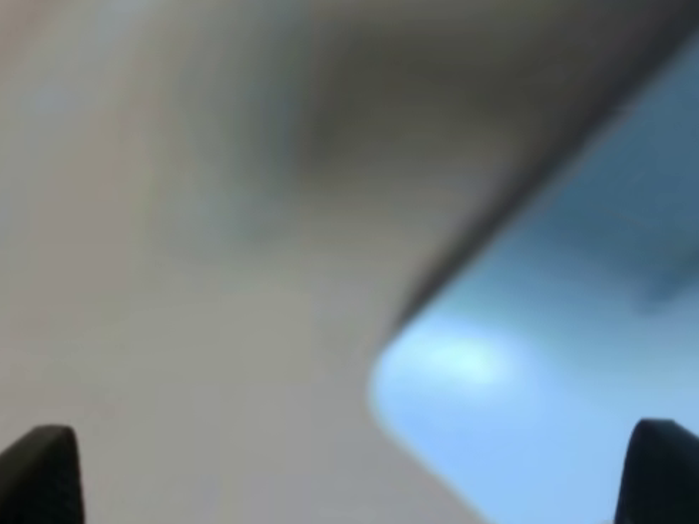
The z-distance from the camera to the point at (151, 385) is 8 inches.
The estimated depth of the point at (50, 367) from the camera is 8 inches.
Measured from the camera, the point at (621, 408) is 7 inches away.
